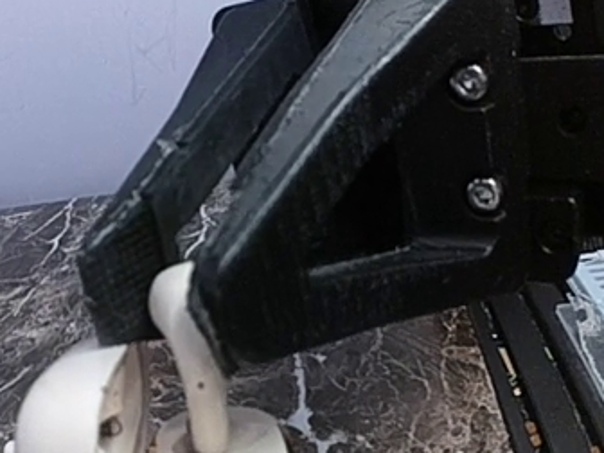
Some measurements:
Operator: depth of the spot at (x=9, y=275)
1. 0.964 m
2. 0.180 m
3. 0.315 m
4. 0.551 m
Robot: 4.
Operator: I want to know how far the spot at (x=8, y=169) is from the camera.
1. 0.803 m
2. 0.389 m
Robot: 1.
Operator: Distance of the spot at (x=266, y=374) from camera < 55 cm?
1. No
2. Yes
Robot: 2.
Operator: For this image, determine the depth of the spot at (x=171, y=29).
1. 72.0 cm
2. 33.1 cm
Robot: 1.
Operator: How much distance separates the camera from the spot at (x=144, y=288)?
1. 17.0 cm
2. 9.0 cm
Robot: 2.
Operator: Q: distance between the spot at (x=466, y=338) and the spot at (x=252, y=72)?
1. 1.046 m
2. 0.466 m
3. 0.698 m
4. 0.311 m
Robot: 4.
